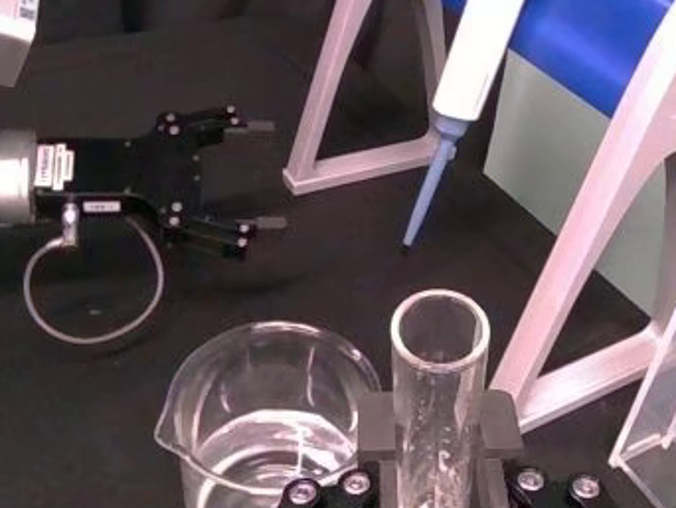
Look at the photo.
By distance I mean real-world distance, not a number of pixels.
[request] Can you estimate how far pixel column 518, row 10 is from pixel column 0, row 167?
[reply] about 31.3cm
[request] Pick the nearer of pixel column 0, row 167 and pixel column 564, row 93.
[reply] pixel column 0, row 167
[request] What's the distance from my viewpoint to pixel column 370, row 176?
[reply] about 70.5cm
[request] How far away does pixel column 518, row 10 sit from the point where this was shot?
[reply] about 43.9cm
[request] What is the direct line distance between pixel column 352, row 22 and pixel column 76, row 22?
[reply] about 40.6cm
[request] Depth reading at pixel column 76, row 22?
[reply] about 85.2cm
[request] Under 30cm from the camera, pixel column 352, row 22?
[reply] no
